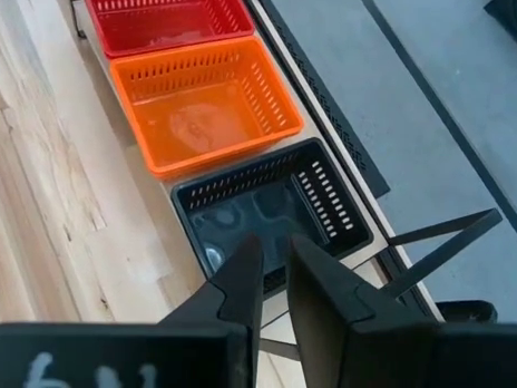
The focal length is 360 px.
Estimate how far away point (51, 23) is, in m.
0.439
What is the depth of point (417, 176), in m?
1.656
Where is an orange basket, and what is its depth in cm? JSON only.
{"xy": [206, 102], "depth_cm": 39.3}
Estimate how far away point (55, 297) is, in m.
0.339
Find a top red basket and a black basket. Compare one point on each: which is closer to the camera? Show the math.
Top red basket: pixel (149, 19), depth ≈ 42.0 cm
Black basket: pixel (277, 196), depth ≈ 38.0 cm
Comparison: 38.0 < 42.0
Closer to the camera: black basket
